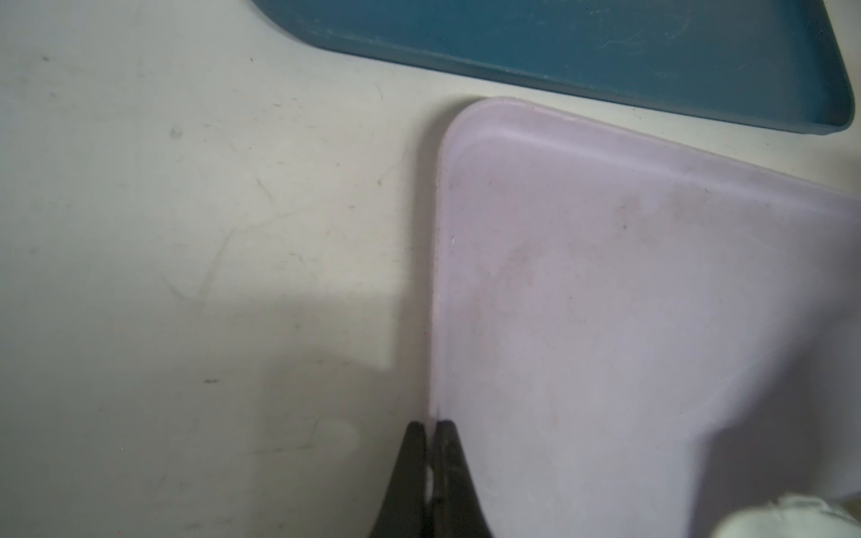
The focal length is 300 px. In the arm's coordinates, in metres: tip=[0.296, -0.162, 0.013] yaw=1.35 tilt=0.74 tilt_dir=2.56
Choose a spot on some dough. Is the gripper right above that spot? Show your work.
Dough: pixel (783, 512)
Spot straight below the gripper: (423, 431)
Offset right in the picture ≈ 0.147 m
Offset up in the picture ≈ -0.038 m
Picture right, in the arm's axes = (cos(yaw), sin(yaw)) = (cos(1.35), sin(1.35)) = (0.219, 0.976)
Picture up, in the arm's axes = (-sin(yaw), cos(yaw)) = (-0.976, 0.219)
Move = offset right × picture right + offset up × picture up = 0.147 × (0.219, 0.976) + (-0.038) × (-0.976, 0.219) = (0.069, 0.135) m
New position = tip + move = (0.296, -0.162) + (0.069, 0.135) = (0.365, -0.027) m
Length of the move = √(0.069² + 0.135²) = 0.152 m
Lined up (within 0.02 m)? 0.152 ≥ 0.02, so no
